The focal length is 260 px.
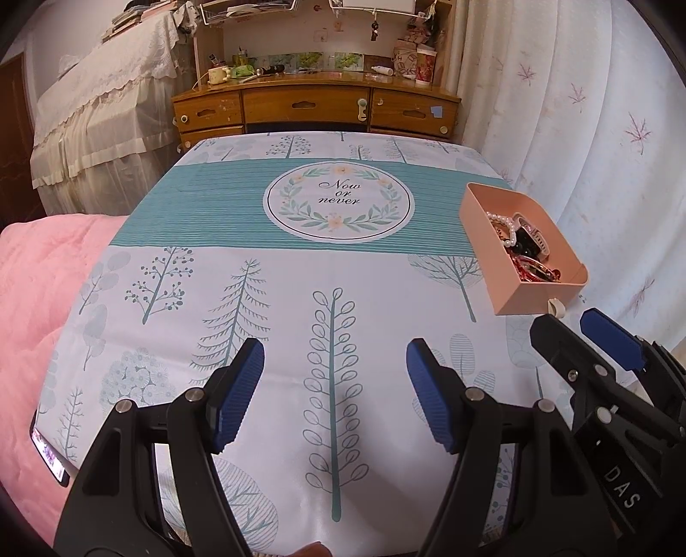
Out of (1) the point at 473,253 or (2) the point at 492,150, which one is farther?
(2) the point at 492,150

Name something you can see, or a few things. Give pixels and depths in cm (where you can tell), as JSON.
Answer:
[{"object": "tree-print cloth", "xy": [300, 300], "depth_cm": 23.4}, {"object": "phone", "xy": [47, 454]}, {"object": "pink quilt", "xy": [39, 309]}]

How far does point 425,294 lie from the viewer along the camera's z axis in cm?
24.2

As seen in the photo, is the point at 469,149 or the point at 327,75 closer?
the point at 469,149

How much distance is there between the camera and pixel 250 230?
298 mm

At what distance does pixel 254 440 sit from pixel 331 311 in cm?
12.5

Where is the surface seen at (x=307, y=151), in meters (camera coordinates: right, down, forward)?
(-0.054, -0.222, 0.457)

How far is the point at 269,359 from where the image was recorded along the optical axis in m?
0.195

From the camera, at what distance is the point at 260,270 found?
25.6 cm

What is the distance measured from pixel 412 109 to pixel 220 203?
0.854 m

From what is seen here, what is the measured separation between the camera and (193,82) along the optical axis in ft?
3.138

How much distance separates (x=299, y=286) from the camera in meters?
0.244

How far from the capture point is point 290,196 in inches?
13.64

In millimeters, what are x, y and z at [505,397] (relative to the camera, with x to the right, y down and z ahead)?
(142, 108, 169)

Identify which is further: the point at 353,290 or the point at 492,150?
the point at 492,150

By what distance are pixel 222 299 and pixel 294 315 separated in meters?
0.073

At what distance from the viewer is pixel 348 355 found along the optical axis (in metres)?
0.200

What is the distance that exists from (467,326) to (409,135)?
0.934 metres
